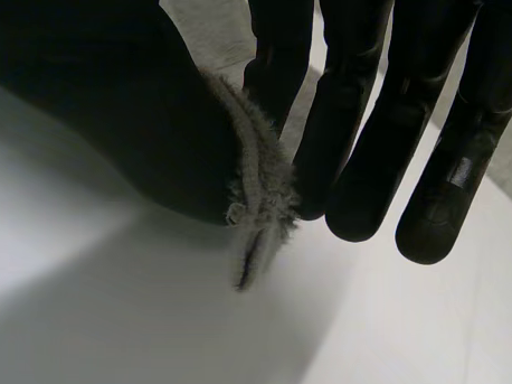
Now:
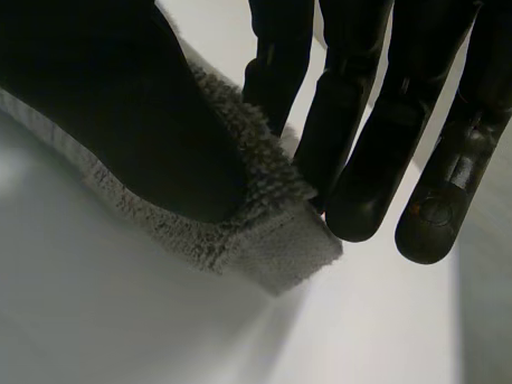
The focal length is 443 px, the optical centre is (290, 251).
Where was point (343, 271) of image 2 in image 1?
[432, 323]
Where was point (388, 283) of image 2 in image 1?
[469, 329]
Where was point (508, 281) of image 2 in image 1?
out of view
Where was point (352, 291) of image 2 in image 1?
[441, 341]
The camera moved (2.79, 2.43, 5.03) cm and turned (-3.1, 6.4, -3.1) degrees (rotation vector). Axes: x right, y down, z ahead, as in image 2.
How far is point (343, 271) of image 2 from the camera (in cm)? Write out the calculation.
Match in image 1: (432, 323)
Lens distortion: small
With the camera's turn undone = (432, 323) rotated by (3.1, -6.4, 3.1) degrees = (375, 303)
Shift in x = 375 − 343 = 32 px
Pixels from centre = 375 − 290 = 85 px
Depth = (focal length × move right − pixels from centre × move ahead) ÷ shift = (443 × 2.79 − 85 × 5.03) ÷ 32 = (1235.97 − 427.55) ÷ 32 = 808.42 ÷ 32 = 25.3 cm
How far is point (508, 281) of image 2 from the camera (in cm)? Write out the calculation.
Match in image 1: out of view, so can't triangulate
Estimated depth ≈ 66.2 cm
